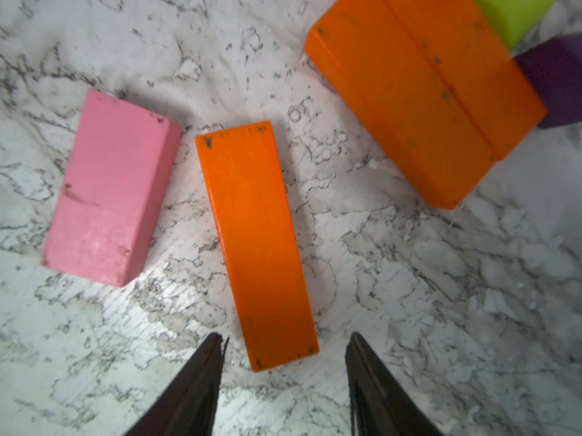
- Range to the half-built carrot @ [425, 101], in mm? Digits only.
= 97
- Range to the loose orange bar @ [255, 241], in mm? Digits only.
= 95
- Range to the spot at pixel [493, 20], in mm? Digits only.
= 98
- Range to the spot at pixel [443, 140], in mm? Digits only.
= 100
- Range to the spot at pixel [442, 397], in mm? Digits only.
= 128
